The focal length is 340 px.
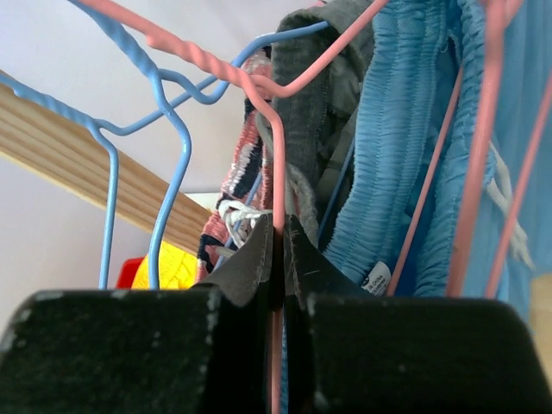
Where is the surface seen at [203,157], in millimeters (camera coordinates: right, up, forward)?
(-138, 89, 609)

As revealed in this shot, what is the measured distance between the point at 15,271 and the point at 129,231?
0.890 feet

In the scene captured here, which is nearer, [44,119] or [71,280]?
[44,119]

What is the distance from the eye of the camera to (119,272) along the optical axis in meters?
0.861

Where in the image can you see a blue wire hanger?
[179, 173]

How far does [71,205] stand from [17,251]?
14.6 cm

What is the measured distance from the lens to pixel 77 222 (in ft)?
2.558

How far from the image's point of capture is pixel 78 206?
0.783 m

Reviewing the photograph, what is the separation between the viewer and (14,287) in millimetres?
669

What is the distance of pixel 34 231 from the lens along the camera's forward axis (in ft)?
2.309

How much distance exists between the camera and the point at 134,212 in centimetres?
27.7

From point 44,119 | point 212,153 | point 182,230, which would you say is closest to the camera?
point 44,119

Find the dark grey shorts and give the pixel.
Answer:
(315, 103)

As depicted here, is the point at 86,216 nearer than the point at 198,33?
No

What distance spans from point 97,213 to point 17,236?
178 millimetres

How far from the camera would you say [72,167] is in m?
0.237

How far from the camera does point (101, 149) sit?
25.5 centimetres

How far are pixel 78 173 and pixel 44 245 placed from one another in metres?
0.617

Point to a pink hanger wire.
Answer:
(278, 165)

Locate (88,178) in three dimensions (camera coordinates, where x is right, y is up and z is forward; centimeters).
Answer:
(-14.4, 2.0, 24.7)
